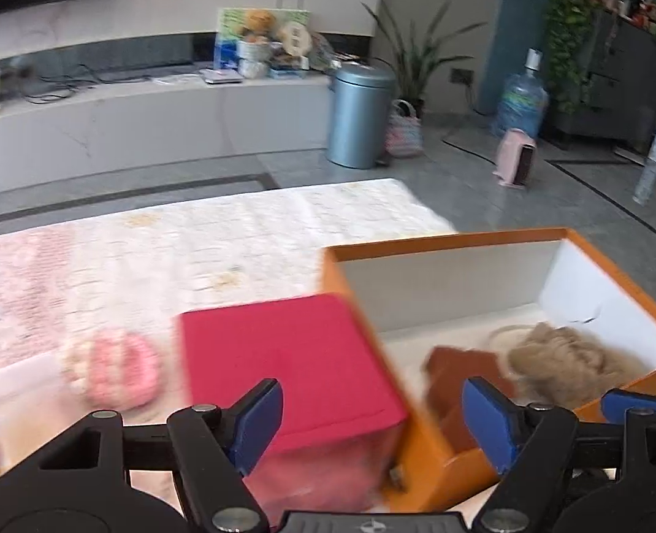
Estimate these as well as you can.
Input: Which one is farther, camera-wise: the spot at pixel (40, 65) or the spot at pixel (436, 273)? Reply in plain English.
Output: The spot at pixel (40, 65) is farther.
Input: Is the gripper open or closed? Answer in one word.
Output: Open
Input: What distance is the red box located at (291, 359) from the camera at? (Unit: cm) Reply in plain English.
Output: Somewhere near 27 cm.
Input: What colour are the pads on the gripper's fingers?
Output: The pads on the gripper's fingers are blue.
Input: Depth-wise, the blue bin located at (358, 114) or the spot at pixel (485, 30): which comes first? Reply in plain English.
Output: The closer one is the blue bin located at (358, 114).
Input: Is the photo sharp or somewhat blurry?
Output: The photo is somewhat blurry, with soft edges on many of the objects.
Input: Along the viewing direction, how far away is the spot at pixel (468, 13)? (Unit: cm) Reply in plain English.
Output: I'd estimate 210 cm.
